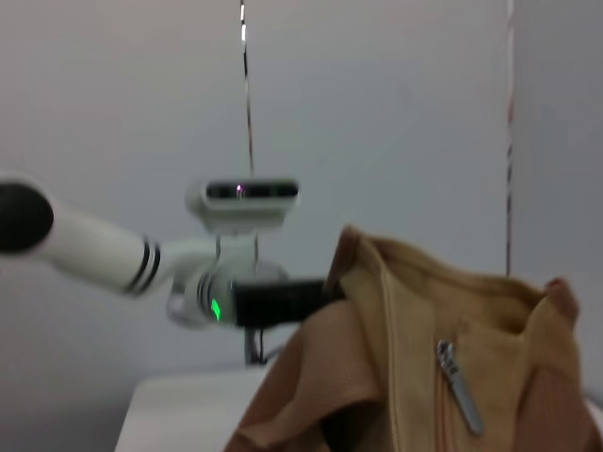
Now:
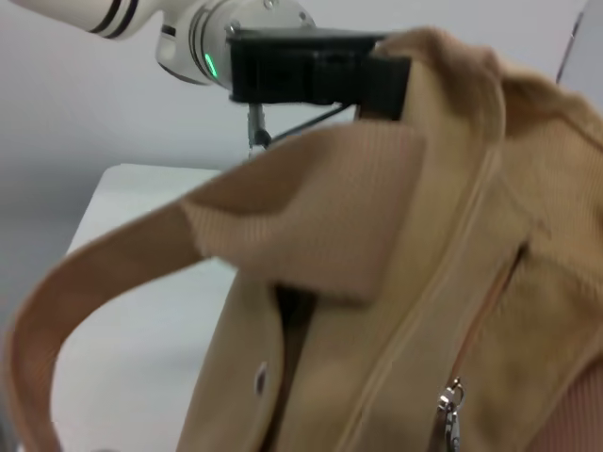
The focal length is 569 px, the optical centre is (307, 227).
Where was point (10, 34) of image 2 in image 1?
[52, 293]
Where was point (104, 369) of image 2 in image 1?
out of view
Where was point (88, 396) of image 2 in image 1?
out of view
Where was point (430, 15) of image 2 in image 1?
[392, 225]
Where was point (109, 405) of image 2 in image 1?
out of view
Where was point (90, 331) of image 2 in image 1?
out of view
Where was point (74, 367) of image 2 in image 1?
out of view
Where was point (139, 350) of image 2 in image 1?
out of view
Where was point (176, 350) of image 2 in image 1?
out of view
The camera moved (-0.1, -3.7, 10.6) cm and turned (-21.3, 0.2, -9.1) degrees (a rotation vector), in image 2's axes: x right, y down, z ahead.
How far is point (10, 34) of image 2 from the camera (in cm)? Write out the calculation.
In image 1: (52, 293)
Lens distortion: small
Corrected for the turn = (52, 293) rotated by (21.3, -0.2, 9.1) degrees = (49, 35)
Shift in x = 49 − 10 = 39 px
Pixels from centre = 49 − 307 = -258 px
Depth = (focal length × move right − pixels from centre × move ahead) ÷ shift = (569 × (-0.1) − (-258) × 10.6) ÷ 39 = (-56.9 − (-2734.8)) ÷ 39 = 2677.9 ÷ 39 = 68.7 cm
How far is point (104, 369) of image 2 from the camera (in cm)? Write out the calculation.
In image 1: out of view, so can't triangulate
Depth ≈ 48.4 cm
